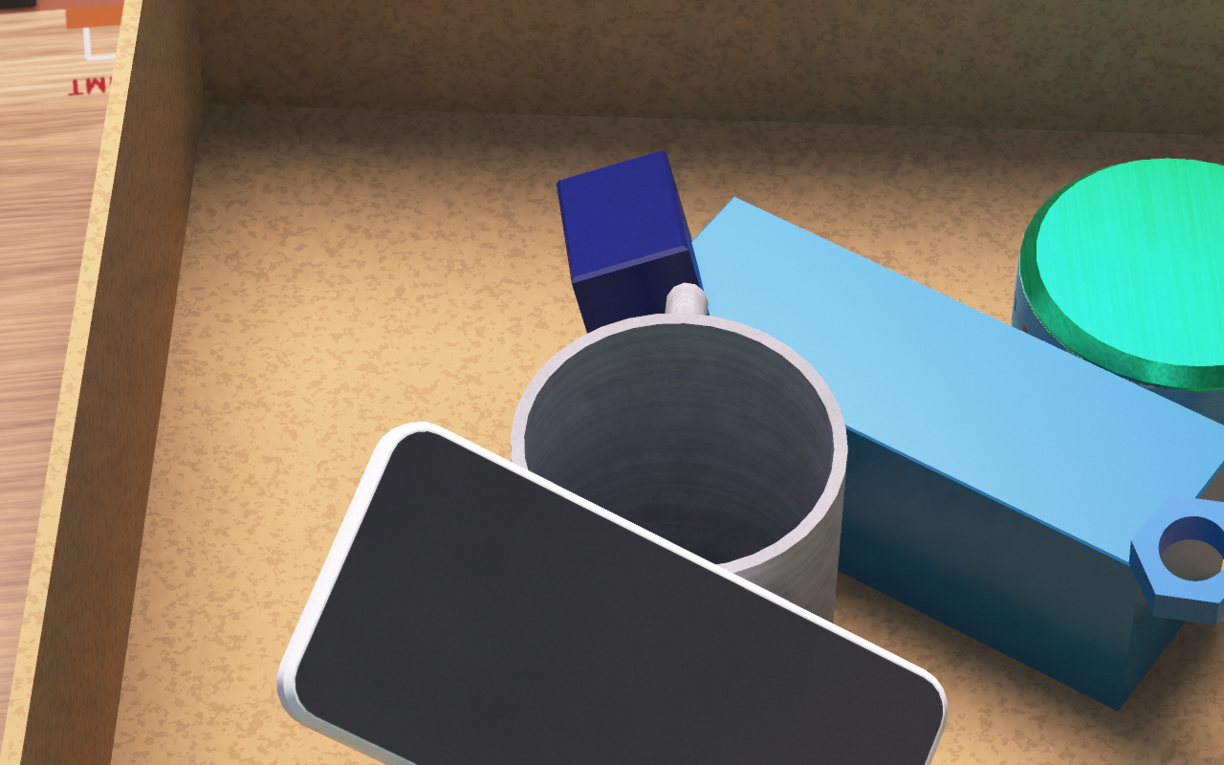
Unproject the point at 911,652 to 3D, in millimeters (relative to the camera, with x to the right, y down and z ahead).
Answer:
(75, 67, 1032)

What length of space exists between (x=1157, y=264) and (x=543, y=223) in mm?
171

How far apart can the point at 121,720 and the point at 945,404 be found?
0.708 feet

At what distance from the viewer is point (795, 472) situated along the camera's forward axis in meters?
0.955

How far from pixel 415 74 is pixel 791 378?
258 mm

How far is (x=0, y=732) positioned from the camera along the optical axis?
101.4cm

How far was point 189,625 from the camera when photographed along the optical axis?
1.035 m

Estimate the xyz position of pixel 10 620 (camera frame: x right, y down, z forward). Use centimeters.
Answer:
(-15.0, 6.0, 103.9)

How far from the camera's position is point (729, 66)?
3.777 feet

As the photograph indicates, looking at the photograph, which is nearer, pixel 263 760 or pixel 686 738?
pixel 686 738

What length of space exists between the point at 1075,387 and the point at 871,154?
15.5 cm

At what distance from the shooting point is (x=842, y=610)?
3.417 ft

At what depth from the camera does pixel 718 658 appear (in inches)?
34.70

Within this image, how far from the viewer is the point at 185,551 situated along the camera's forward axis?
1.052 meters

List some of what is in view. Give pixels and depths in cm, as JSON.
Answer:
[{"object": "phone", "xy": [570, 637], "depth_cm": 87.0}, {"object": "block", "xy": [625, 239], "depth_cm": 101.0}]

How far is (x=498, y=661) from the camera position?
34.00 inches

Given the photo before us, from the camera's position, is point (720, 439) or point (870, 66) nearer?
point (720, 439)

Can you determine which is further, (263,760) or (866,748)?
(263,760)
